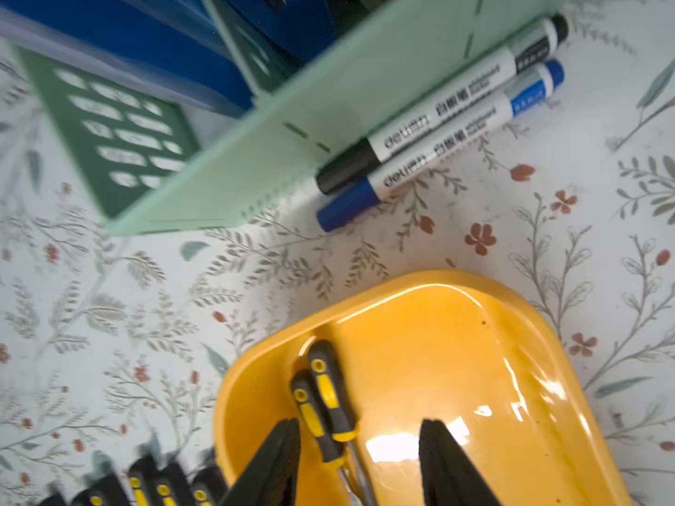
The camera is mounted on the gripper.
The end effector reaches the mint-green book organiser near <439, 24> with its fingertips after moving 2.7 centimeters right, 10.7 centimeters up and 7.4 centimeters forward.
